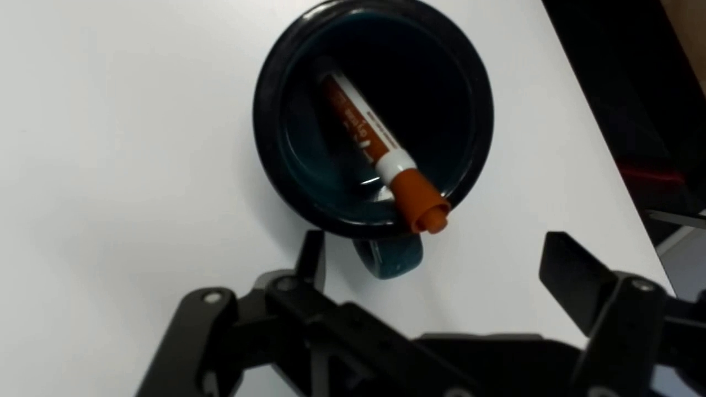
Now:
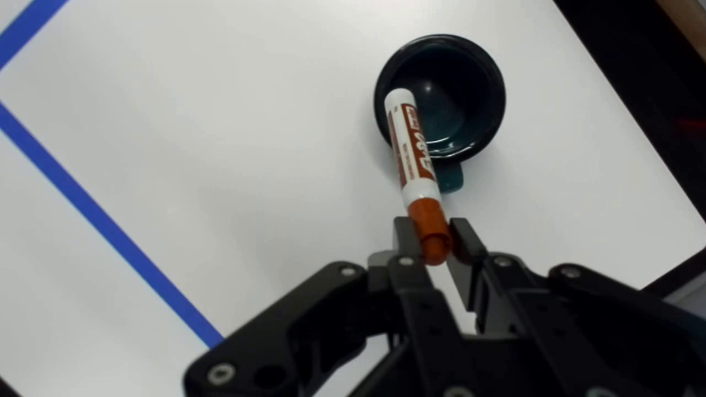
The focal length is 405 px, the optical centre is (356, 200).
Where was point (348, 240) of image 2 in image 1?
hidden
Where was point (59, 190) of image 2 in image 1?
out of view
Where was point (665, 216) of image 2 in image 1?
hidden
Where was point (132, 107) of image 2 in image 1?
out of view
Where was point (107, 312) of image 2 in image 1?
out of view
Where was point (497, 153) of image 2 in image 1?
hidden
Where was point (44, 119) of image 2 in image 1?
out of view
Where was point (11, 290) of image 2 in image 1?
out of view
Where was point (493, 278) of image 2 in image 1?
on the gripper
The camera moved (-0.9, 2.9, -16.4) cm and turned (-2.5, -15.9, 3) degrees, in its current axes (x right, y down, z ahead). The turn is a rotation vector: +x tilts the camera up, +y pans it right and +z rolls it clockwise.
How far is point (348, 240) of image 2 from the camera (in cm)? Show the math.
Same point in image 1: hidden, so can't triangulate
Depth ≈ 44.2 cm
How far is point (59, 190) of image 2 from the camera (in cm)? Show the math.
Same point in image 1: out of view, so can't triangulate
Depth ≈ 44.9 cm
